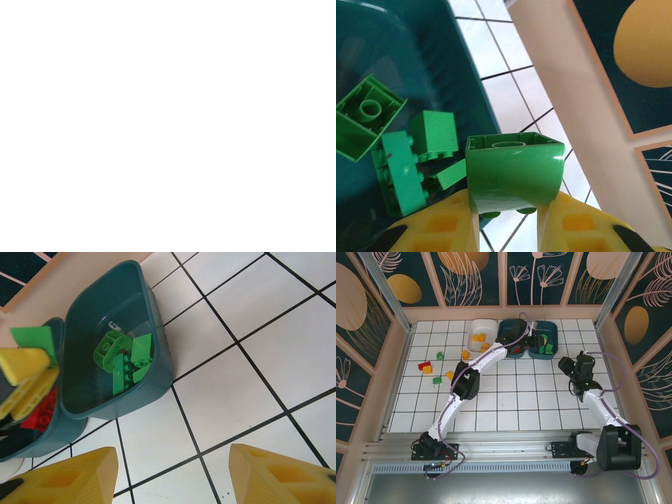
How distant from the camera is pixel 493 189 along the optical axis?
0.072 meters

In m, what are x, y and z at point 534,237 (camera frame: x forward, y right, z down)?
(0.288, 0.044, 0.153)

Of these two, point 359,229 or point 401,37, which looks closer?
point 359,229

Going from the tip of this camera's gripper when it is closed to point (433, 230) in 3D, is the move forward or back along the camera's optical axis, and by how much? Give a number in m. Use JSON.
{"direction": "back", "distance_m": 0.023}

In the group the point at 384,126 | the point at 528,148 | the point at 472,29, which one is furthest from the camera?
the point at 472,29

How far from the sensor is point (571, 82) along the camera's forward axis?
464 mm

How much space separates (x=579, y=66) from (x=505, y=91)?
20.4cm

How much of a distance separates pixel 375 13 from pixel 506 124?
0.206 meters

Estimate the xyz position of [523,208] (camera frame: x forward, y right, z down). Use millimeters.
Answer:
(84, 8, 33)

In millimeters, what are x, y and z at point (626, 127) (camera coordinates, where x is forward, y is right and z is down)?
(434, 259, 1)

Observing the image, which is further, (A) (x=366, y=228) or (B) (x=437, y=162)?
(B) (x=437, y=162)

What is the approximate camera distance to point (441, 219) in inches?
2.81

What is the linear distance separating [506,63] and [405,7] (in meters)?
0.190

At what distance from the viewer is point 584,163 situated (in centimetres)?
50.2

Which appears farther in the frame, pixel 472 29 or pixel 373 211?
pixel 472 29

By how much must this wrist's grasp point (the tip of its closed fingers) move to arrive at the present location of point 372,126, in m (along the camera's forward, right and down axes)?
(0.056, -0.096, -0.035)

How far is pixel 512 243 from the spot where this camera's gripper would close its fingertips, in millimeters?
197

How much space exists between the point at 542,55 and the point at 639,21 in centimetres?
18.9

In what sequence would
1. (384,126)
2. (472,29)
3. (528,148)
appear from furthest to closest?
(472,29) → (384,126) → (528,148)

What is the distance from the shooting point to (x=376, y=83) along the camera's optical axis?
6.18 inches

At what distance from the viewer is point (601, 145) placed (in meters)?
0.470

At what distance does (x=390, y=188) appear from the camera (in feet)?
0.538

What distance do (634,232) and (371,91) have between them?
0.170 m

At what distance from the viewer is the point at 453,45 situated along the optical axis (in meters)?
0.208

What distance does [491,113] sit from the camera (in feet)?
0.661

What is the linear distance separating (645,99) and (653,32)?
120 millimetres

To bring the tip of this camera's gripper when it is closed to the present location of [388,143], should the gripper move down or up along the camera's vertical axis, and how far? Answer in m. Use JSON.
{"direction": "up", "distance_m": 0.022}
